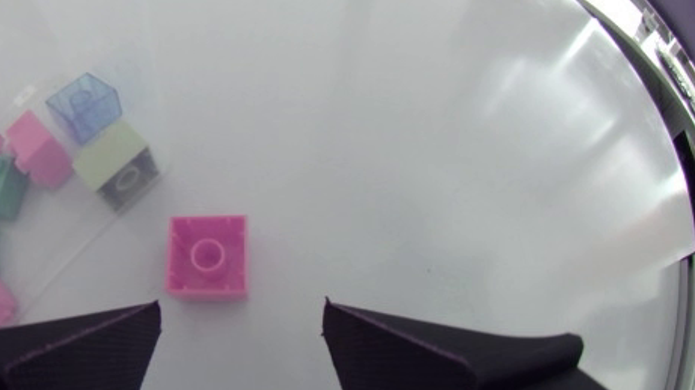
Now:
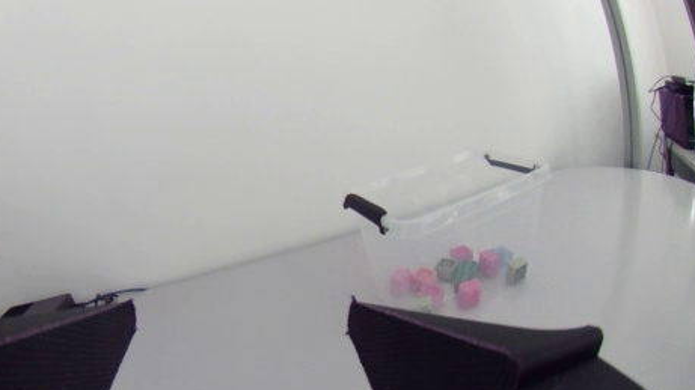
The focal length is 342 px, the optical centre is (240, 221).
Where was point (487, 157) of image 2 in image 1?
hidden
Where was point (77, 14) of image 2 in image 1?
out of view
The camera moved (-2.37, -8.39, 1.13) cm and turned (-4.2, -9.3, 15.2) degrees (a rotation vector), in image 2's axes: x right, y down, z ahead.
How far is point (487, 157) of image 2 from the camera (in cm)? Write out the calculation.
Same point in image 1: hidden, so can't triangulate
Estimated depth ≈ 44.4 cm
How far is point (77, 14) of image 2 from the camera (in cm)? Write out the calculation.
Same point in image 1: out of view, so can't triangulate
Estimated depth ≈ 61.0 cm
